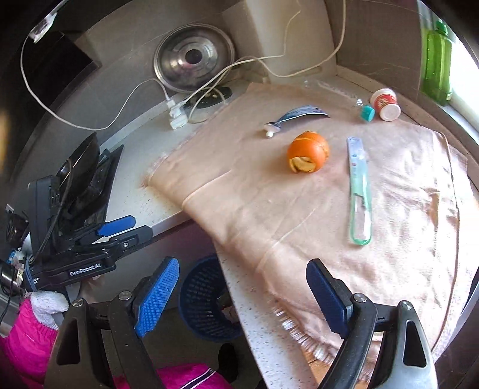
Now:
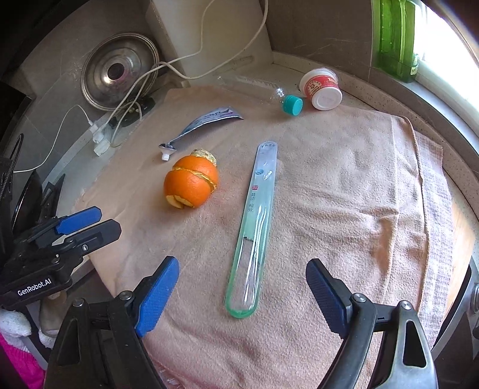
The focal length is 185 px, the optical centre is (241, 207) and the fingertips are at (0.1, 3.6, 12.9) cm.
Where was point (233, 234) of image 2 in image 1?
[346, 191]
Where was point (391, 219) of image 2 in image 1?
[437, 194]
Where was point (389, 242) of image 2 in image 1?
[437, 208]
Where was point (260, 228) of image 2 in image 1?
[365, 188]
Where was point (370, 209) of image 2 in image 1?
[424, 187]
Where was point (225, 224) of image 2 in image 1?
[338, 185]
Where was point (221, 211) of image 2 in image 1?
[332, 176]
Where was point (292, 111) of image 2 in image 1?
[368, 118]
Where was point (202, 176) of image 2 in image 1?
[323, 148]
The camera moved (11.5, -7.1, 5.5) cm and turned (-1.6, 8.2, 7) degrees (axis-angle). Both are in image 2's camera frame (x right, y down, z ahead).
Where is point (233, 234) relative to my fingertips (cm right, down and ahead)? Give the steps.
In image 1: (346, 191)
Lens distortion: too large to triangulate
Estimated depth ≈ 18.8 cm
Right of the camera = (x − centre x) × depth ÷ focal length = (233 − 241) × 18.8 ÷ 185 = -0.8 cm
Down from the camera = (y − centre y) × depth ÷ focal length = (234 − 207) × 18.8 ÷ 185 = 2.7 cm
From the fingertips = (right, down, depth) − fingertips = (-0.8, 2.7, 18.8) − (0.1, 3.6, 12.9) = (-0.9, -0.9, 5.9) cm
Between the fingers? no
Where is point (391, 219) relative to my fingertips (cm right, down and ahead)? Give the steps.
In image 1: (437, 194)
Lens distortion: too large to triangulate
Estimated depth ≈ 14.0 cm
Right of the camera ≈ 15.0 cm
Down from the camera ≈ 1.2 cm
From the fingertips = (right, down, depth) − fingertips = (15.0, 1.2, 14.0) − (0.1, 3.6, 12.9) = (14.9, -2.4, 1.1) cm
Between the fingers? no
